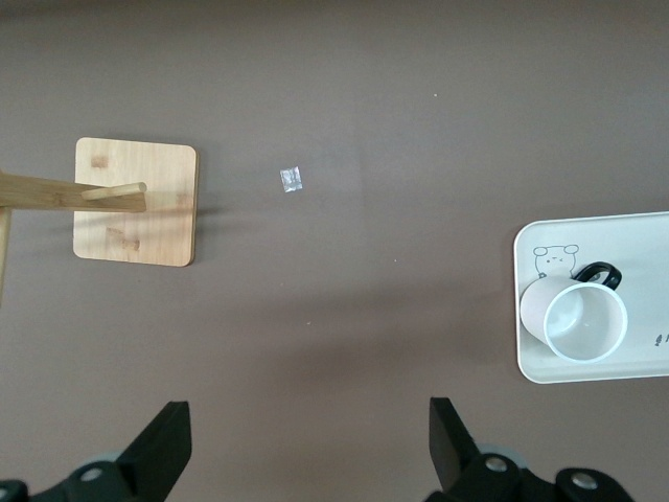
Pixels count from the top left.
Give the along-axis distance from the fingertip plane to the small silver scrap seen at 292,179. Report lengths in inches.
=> 15.1
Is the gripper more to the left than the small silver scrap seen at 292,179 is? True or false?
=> false
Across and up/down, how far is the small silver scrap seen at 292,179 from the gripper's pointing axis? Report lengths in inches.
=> left: 2.0, up: 5.1
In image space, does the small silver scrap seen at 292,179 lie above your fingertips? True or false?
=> true
